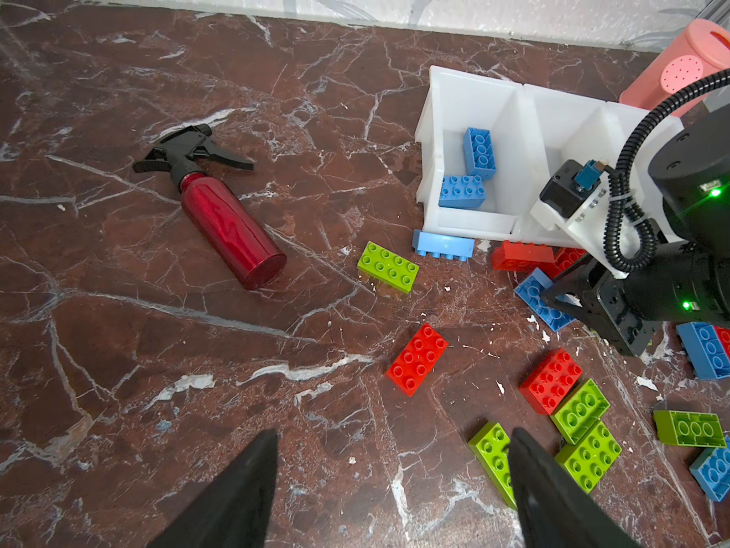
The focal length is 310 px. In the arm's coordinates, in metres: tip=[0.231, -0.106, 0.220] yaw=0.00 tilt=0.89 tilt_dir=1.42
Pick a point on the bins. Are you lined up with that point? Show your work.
Bins: pixel (471, 91)
Spot straight below the gripper: (345, 428)
Error right in the picture ~ 0.131 m
Error up in the picture ~ 0.355 m
Picture right, in the arm's axes = (cos(yaw), sin(yaw)) = (cos(0.00), sin(0.00)) = (1.000, 0.000)
Picture up, in the arm's axes = (-sin(yaw), cos(yaw)) = (0.000, 1.000)
Move = error right * picture right + error up * picture up = 0.131 * (1.000, 0.000) + 0.355 * (0.000, 1.000) = (0.131, 0.355) m
New position = tip + move = (0.231, -0.106) + (0.131, 0.355) = (0.362, 0.249) m
Distance to move = sqrt(0.131**2 + 0.355**2) = 0.378 m
Lined up (within 0.02 m)? 0.378 >= 0.02, so no
